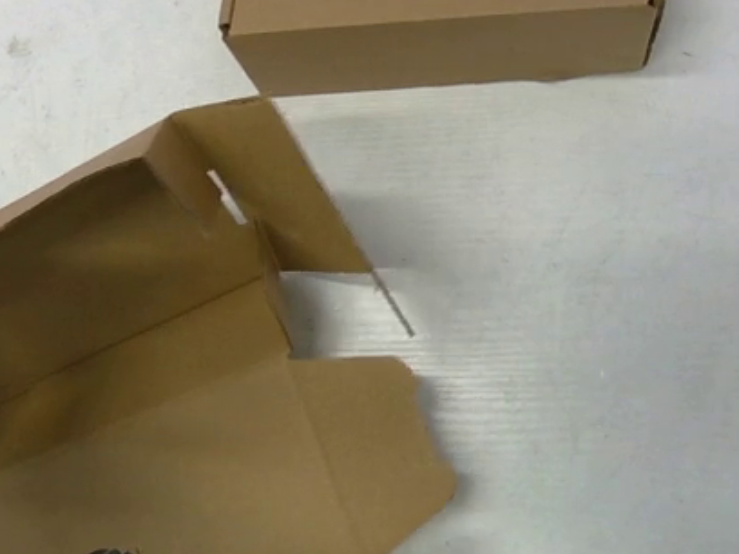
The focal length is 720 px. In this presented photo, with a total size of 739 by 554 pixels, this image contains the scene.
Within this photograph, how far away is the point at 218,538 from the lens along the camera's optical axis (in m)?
0.298

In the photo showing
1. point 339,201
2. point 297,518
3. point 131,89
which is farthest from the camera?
point 131,89

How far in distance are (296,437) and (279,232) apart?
0.087 metres

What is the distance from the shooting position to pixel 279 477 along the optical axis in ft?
0.983

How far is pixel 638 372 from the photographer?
0.927 feet

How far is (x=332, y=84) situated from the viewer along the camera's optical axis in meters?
0.332

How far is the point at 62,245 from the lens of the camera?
0.281 meters

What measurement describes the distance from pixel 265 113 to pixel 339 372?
0.383 feet

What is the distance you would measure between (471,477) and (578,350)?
0.065 meters

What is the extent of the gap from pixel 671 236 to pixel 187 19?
0.847 ft

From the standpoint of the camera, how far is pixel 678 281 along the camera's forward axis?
28.6 centimetres

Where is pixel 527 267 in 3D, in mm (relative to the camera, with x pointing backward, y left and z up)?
(-301, -64, 4)

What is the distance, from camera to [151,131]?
244 mm

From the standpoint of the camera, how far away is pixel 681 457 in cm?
27.3

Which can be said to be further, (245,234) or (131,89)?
(131,89)

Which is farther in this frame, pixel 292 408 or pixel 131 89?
pixel 131 89

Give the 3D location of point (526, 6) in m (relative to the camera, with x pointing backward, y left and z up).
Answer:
(-0.273, -0.059, 0.102)

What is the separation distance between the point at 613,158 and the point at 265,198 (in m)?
0.144

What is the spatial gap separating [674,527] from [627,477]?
0.022 m

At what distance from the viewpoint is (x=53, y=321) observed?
0.308m

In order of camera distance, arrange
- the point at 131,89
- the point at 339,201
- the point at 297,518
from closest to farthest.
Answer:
the point at 297,518 < the point at 339,201 < the point at 131,89

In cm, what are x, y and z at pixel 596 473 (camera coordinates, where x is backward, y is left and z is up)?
(-27.8, -8.5, -7.4)
